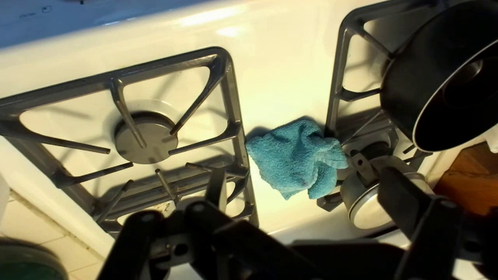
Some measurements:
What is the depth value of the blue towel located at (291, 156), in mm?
It's about 465 millimeters away.

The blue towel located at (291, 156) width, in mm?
Just about 142 millimeters.

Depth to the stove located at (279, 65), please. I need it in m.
Approximately 0.362 meters.

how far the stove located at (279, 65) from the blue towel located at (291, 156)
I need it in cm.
It's about 16.1 centimeters.

